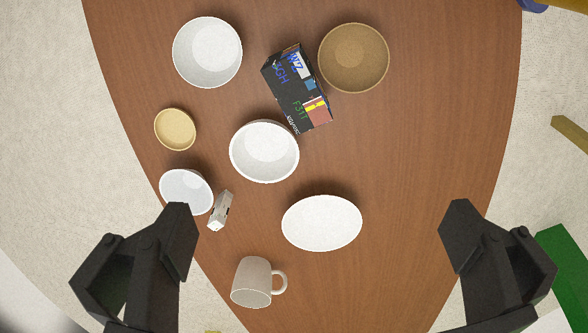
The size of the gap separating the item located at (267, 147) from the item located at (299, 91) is 0.8 inches.
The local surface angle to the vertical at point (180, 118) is 90 deg.
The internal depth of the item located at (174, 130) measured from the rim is 0.5 inches.
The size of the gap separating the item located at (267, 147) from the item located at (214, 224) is 2.9 inches.
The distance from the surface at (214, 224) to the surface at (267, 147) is 6.0 inches.
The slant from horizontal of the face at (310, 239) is 43 deg.
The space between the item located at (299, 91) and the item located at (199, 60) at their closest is 1.2 inches.
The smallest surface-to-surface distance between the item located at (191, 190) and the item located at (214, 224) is 0.2 inches.
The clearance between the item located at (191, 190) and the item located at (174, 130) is 1.2 inches.
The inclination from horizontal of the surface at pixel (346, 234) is 47 deg.
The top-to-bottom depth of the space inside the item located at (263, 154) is 1.4 inches.
